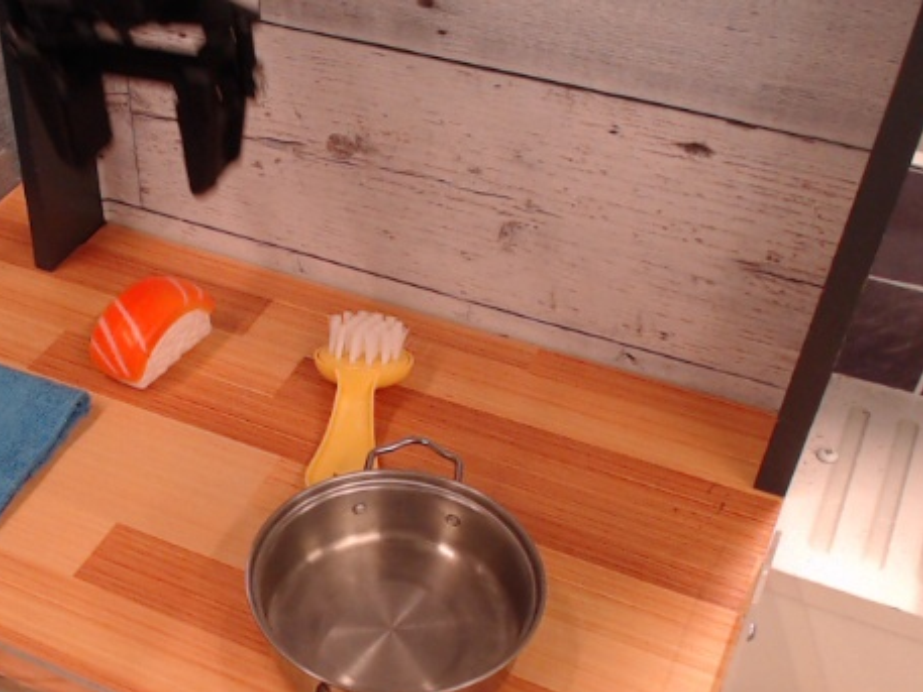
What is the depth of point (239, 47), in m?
0.414
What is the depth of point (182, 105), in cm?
42.7
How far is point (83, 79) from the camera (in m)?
0.466
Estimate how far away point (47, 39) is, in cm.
44.4
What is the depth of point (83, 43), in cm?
44.4
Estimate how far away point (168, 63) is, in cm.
42.9
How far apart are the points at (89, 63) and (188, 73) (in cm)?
4.9
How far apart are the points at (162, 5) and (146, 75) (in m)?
0.026
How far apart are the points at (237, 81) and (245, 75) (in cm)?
0.4
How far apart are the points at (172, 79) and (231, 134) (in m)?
0.033
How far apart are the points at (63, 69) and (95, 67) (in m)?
0.014
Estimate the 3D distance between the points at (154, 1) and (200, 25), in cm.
2.4
